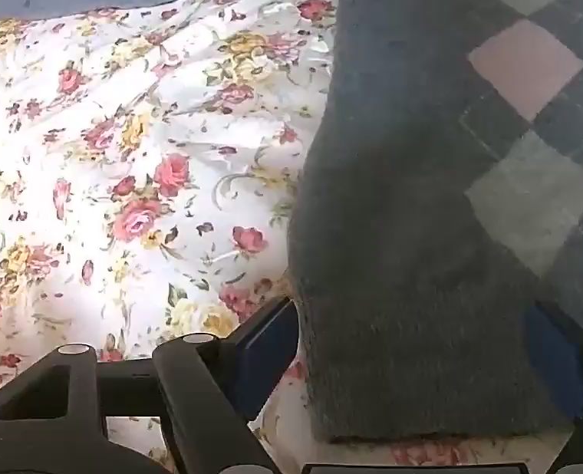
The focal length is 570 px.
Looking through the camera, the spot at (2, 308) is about 264 mm away.
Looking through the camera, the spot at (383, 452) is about 189 mm away.
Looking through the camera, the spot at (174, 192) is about 281 mm away.
